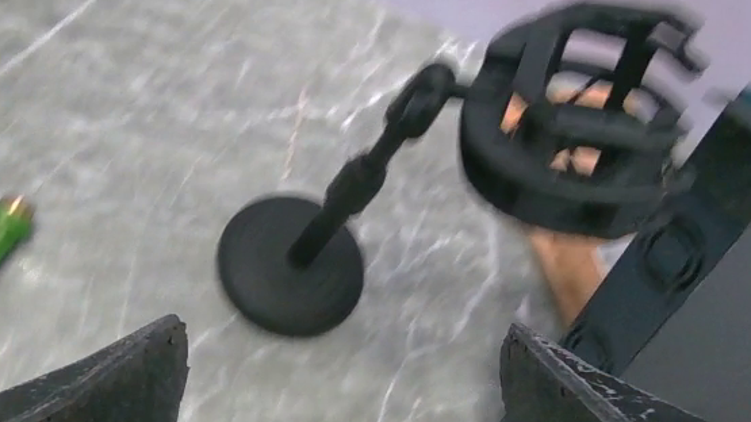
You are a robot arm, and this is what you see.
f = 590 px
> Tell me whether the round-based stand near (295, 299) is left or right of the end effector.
left
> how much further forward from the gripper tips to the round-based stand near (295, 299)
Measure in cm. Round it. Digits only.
16
